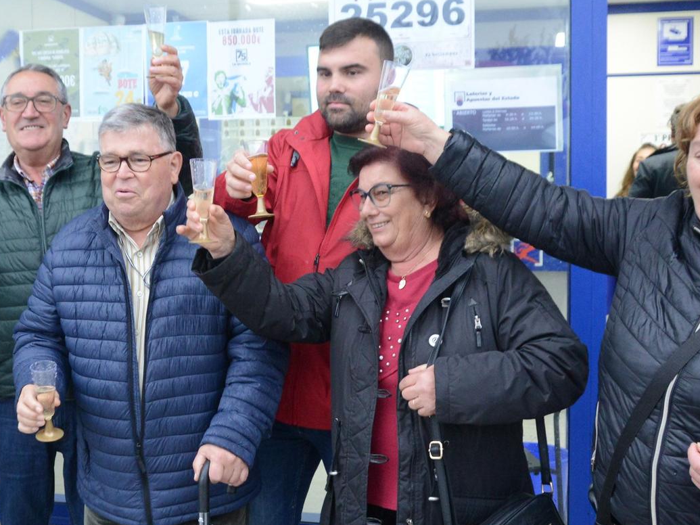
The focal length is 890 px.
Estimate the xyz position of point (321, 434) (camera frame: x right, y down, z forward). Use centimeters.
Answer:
(-9, 52, 273)

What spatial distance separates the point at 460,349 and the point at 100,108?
2.17m

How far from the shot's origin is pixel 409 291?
2.33 meters

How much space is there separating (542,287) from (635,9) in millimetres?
6070

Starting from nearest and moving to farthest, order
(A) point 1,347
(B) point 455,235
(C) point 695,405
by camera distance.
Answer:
(C) point 695,405, (B) point 455,235, (A) point 1,347

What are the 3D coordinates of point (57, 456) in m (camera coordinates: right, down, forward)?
(-1.18, 0.78, 3.48)

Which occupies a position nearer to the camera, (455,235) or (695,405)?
(695,405)

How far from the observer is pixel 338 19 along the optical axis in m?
3.42

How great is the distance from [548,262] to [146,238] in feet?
5.46

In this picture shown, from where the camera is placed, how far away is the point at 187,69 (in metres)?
3.62

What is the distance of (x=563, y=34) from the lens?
3.41 metres

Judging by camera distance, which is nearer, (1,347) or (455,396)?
(455,396)

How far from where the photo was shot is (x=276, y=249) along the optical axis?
9.10 feet

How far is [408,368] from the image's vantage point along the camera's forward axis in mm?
2207

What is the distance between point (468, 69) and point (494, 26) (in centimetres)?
19

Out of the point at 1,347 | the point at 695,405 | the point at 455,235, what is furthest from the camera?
the point at 1,347

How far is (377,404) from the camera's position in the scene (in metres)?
2.30

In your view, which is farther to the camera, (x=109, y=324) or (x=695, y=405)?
(x=109, y=324)

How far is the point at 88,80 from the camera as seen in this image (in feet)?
12.1

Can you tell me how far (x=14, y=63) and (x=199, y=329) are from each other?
2.02m

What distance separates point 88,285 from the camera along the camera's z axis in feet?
7.84

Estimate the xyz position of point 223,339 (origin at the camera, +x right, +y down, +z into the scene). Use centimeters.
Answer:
(-35, 21, 244)

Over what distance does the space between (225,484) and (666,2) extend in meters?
6.42
